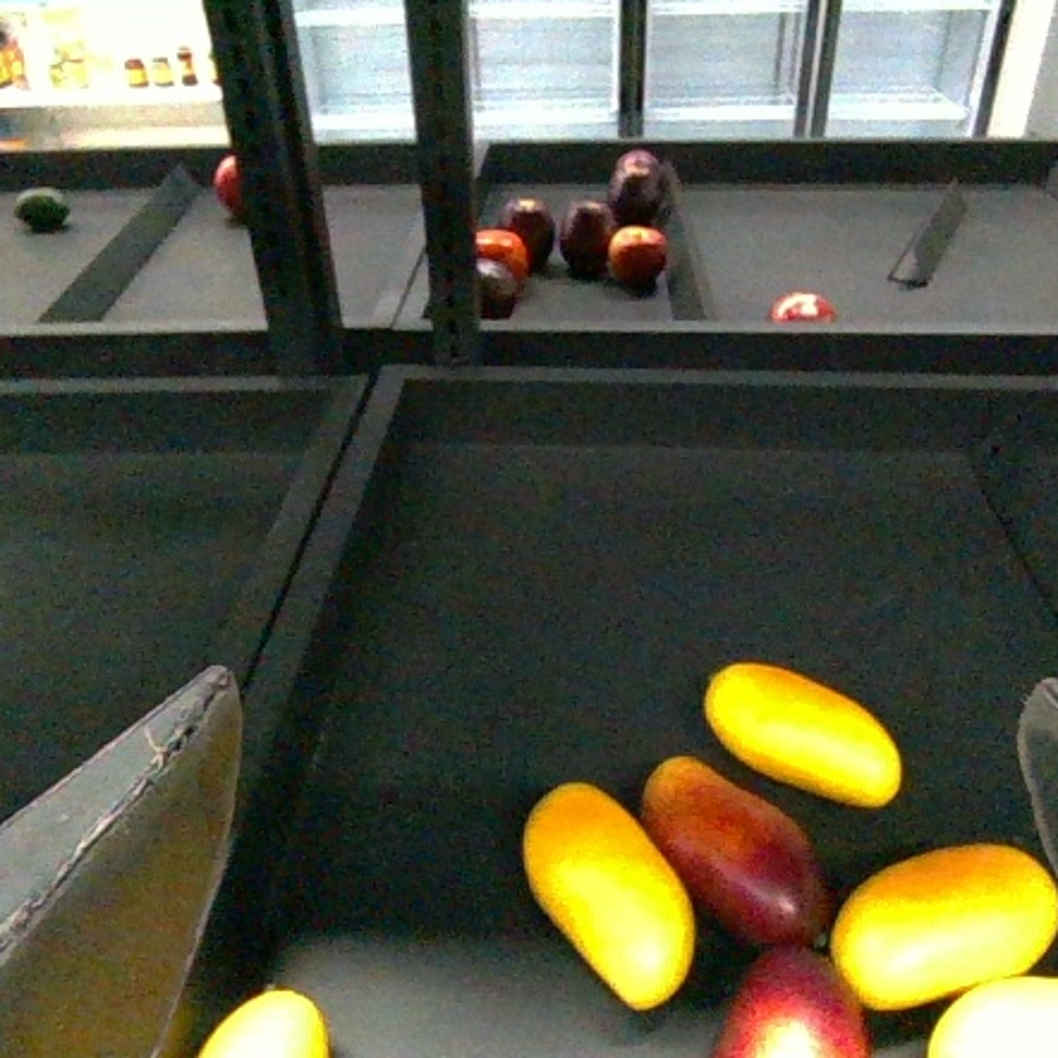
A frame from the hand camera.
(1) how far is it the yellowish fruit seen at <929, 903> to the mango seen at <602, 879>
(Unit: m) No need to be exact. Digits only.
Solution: 0.16
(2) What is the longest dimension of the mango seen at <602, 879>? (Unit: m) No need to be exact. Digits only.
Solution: 0.12
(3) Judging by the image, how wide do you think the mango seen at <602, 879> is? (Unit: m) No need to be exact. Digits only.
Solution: 0.06
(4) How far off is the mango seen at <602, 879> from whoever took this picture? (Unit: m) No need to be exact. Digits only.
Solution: 0.48
